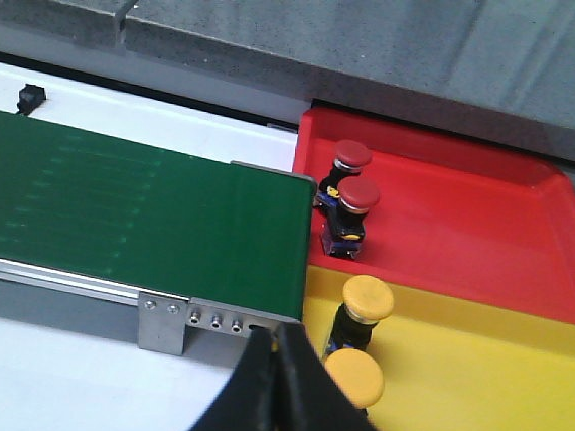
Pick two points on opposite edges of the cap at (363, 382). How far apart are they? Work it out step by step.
True span ≈ 3.7 cm
Opposite edges: (339, 351), (377, 400)
Apparent span = √((377 - 339)² + (400 - 351)²) = 62 px
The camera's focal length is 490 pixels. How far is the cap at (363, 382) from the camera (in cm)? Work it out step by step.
Depth = focal length × true span / apparent span = 490 × 3.7 / 62 = 29.2 cm
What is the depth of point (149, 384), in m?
0.36
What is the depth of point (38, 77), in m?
0.59
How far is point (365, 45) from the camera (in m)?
0.60
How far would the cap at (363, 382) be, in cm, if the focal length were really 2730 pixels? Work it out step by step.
Depth = focal length × true span / apparent span = 2730 × 3.7 / 62 = 162.9 cm
